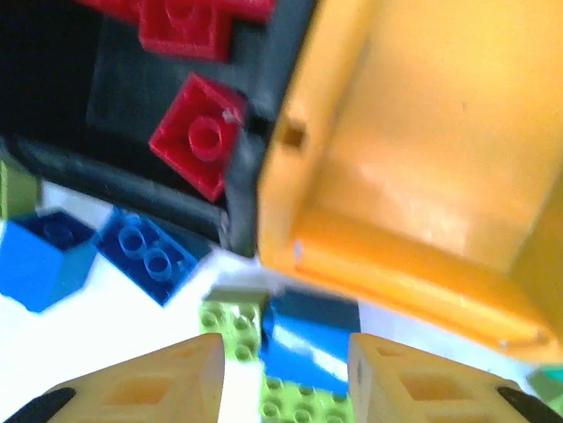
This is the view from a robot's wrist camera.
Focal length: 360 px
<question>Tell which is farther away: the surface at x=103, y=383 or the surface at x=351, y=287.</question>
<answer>The surface at x=351, y=287.</answer>
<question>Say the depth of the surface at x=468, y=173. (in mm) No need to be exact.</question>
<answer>160 mm or so.</answer>
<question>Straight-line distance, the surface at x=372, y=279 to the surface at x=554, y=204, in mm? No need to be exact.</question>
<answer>About 88 mm apart.</answer>
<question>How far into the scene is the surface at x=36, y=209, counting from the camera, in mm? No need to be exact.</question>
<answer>Depth: 200 mm.</answer>
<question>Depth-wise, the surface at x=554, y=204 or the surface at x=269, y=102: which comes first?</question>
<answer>The surface at x=269, y=102 is closer.</answer>
